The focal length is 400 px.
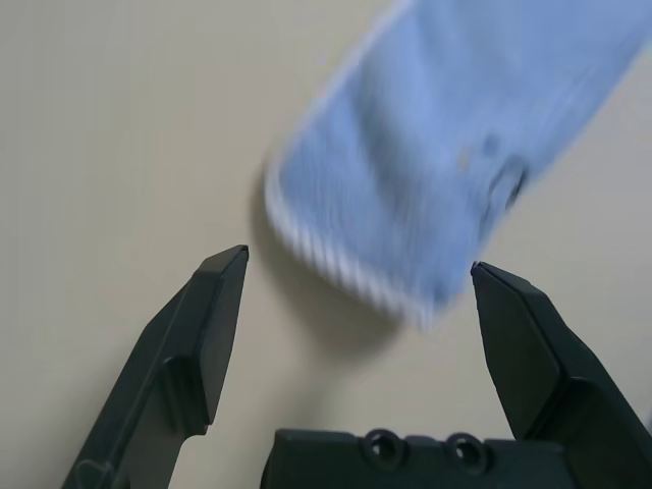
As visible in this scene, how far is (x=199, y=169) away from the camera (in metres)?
0.19

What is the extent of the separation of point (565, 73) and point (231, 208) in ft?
0.62

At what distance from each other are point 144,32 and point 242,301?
0.491 feet

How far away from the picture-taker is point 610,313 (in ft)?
0.64

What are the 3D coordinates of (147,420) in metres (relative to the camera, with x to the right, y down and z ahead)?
(-0.031, 0.030, 0.069)

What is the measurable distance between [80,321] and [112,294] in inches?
0.65

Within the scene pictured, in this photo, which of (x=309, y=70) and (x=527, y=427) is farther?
(x=309, y=70)

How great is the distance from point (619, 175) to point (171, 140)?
9.21 inches

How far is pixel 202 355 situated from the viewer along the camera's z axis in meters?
0.08

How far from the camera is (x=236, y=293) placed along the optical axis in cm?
11.6

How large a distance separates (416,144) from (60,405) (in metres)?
0.19

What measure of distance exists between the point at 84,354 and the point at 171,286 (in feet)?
0.15

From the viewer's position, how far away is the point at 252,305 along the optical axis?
186 millimetres

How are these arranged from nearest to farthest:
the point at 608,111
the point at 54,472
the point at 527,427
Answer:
the point at 527,427, the point at 54,472, the point at 608,111

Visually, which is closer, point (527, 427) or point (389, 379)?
point (527, 427)

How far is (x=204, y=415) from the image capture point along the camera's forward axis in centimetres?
8.8

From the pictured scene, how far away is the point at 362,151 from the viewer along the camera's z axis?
0.626ft

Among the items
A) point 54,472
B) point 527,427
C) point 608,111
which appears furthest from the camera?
point 608,111

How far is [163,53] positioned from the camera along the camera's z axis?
0.21 m

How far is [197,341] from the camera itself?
0.08 metres

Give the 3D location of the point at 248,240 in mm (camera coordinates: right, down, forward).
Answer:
(-37, -3, 191)

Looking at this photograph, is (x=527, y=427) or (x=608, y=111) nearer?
(x=527, y=427)

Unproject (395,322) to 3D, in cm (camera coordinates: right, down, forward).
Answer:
(3.2, 3.5, 18.9)
